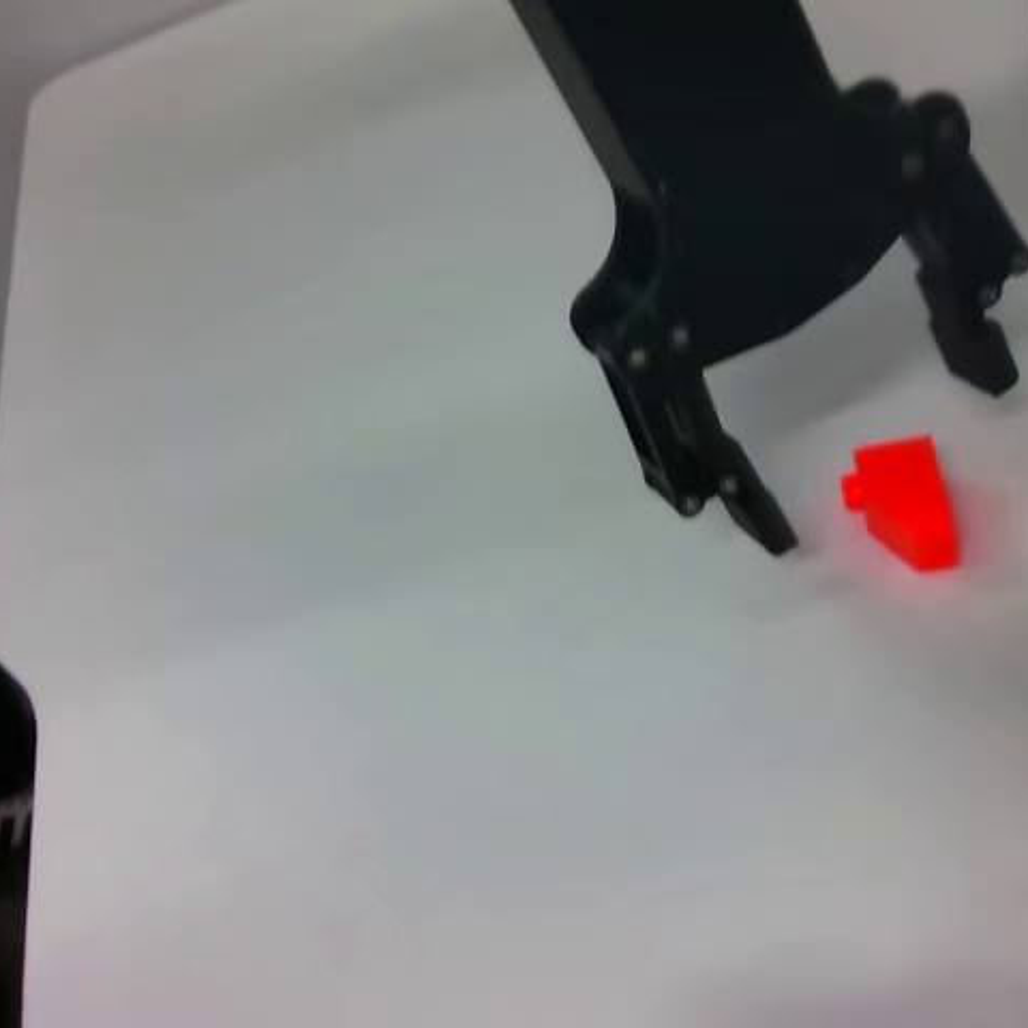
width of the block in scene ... 2.3 cm
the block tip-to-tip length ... 3.3 cm
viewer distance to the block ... 31.0 cm
